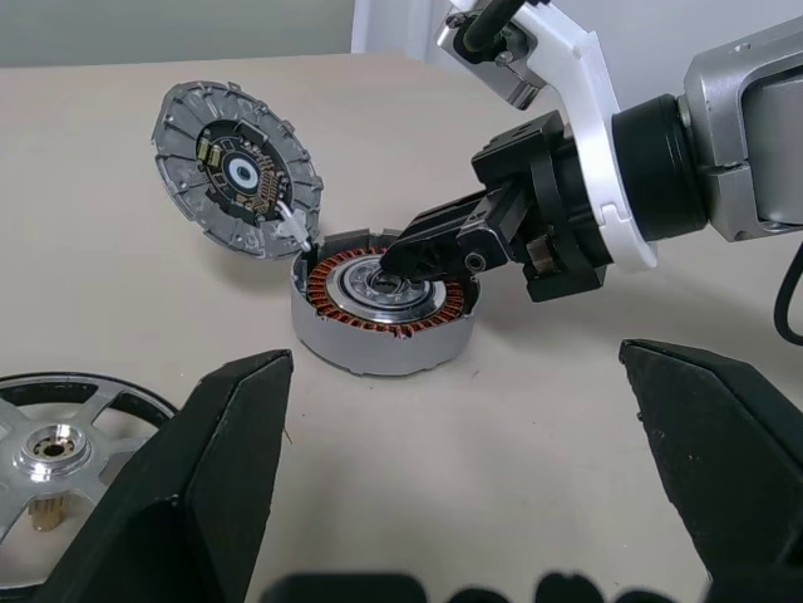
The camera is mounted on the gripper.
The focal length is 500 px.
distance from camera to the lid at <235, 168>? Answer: 0.230 meters
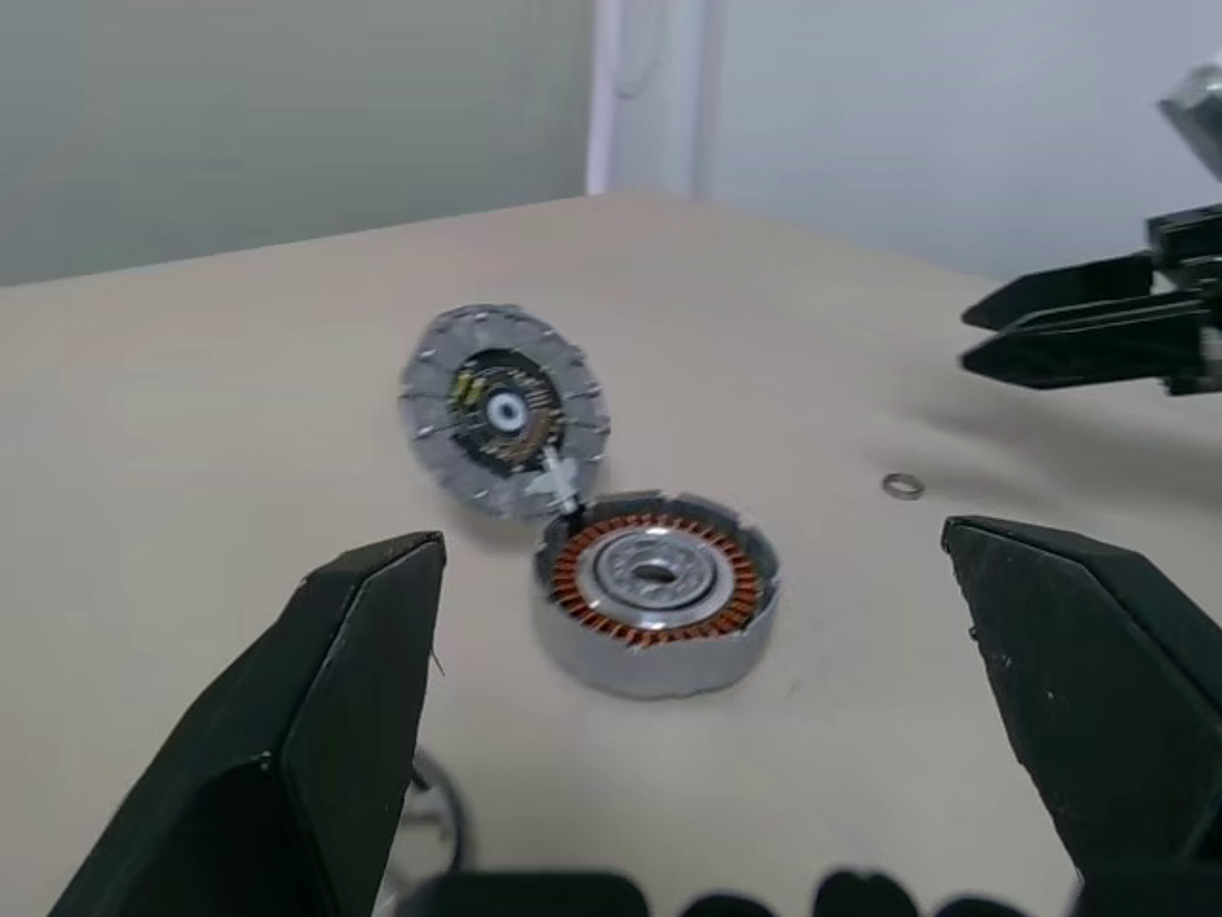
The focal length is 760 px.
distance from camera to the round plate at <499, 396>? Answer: 0.285 meters
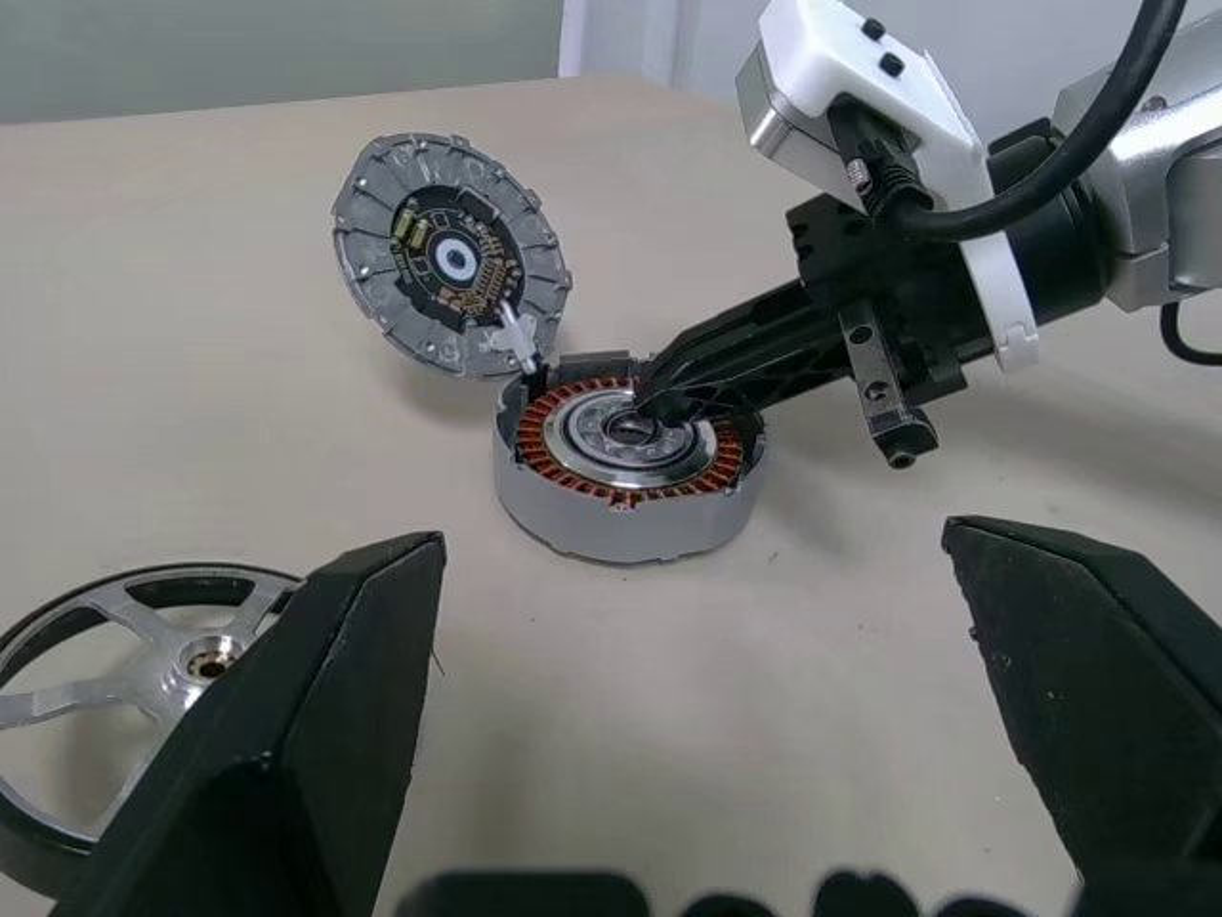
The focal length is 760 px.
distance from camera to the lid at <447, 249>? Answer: 0.251 meters
